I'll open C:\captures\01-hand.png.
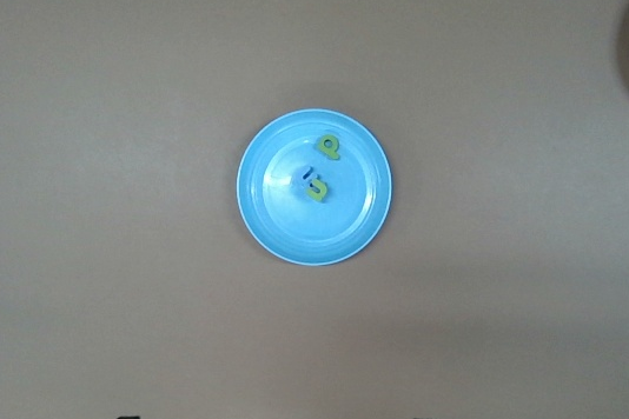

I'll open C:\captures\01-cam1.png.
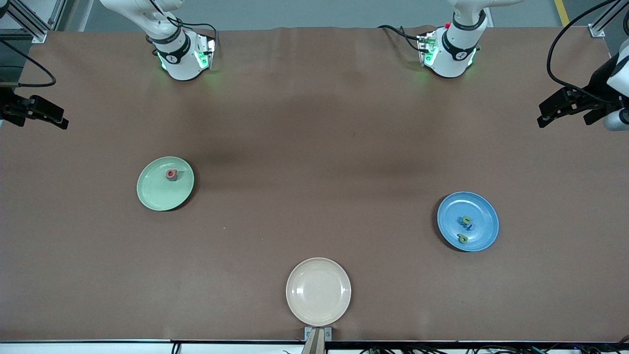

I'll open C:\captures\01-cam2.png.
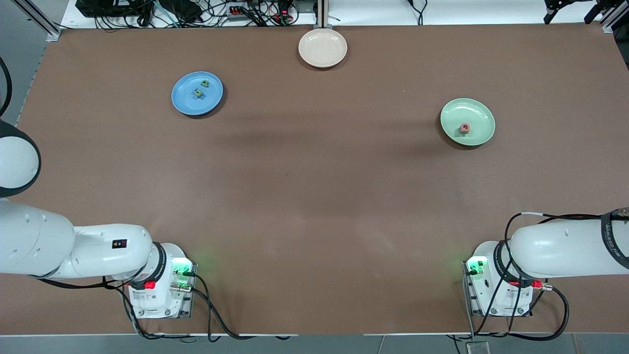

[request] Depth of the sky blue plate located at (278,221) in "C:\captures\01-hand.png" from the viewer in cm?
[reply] 61.6
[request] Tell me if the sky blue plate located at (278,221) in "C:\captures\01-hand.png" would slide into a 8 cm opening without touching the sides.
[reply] No.
